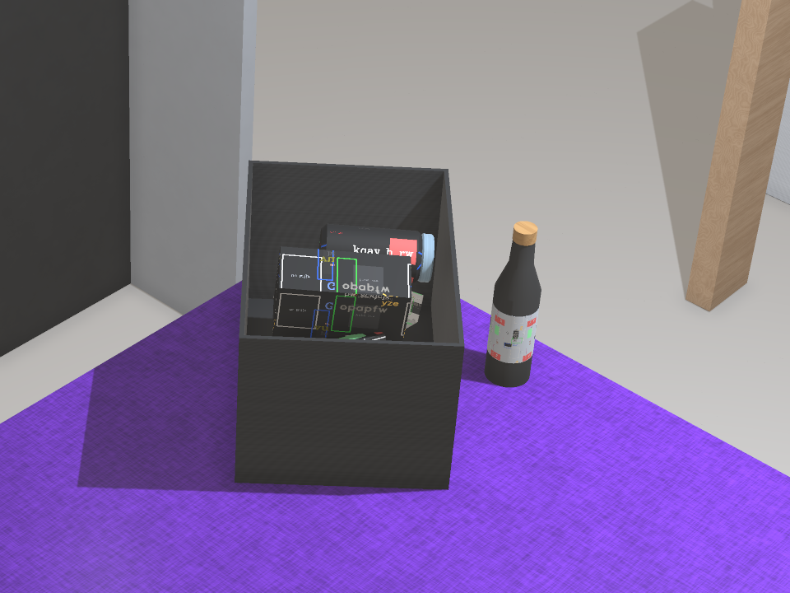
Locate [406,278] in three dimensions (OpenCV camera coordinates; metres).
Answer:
(0.013, -0.021, 2.474)

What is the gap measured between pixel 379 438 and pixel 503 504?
6.86 inches

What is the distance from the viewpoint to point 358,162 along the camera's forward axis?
467.1 centimetres

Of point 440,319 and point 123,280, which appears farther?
point 123,280

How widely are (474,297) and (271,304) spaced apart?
60.58 inches

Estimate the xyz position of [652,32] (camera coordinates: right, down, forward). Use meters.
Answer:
(0.663, -0.678, 5.272)

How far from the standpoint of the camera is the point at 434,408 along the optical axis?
7.948 ft

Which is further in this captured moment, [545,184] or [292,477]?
[545,184]

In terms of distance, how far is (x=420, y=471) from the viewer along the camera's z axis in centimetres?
247.9

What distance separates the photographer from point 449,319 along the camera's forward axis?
2509mm

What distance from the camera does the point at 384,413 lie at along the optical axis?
2.42 m

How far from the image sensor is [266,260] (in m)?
2.75

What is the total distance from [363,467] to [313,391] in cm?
13.2

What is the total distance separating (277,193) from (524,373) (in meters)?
0.40

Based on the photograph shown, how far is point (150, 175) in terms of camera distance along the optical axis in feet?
13.22

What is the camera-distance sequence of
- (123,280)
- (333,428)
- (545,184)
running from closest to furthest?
(333,428) → (123,280) → (545,184)

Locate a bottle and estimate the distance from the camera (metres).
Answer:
(514, 313), 2.598 metres

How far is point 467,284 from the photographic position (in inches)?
169.84
